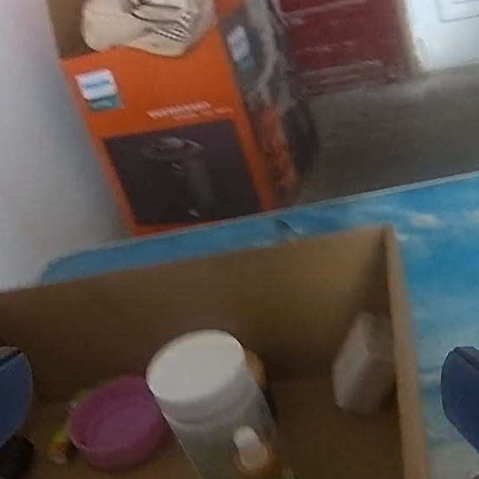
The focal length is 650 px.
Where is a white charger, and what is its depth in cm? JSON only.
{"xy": [365, 363], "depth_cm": 36.4}
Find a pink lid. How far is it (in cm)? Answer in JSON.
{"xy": [115, 423], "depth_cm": 42.7}
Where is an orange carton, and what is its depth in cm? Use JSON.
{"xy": [184, 131], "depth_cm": 145.6}
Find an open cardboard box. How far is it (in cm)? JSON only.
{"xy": [158, 311], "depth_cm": 42.0}
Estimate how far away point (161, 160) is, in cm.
152.1
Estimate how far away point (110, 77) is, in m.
1.437
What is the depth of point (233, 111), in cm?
138.5
